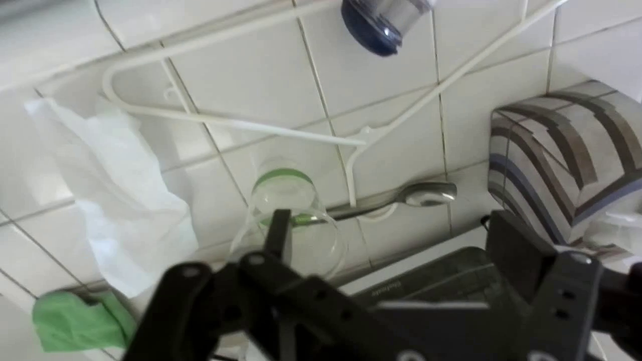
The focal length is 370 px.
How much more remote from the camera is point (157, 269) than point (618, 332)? Around 275 mm deeper.
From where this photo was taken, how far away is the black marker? I can't tell, because I don't see any black marker.
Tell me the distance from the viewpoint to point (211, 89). It's 325 mm away.
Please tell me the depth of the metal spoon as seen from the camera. Its depth is about 409 mm.
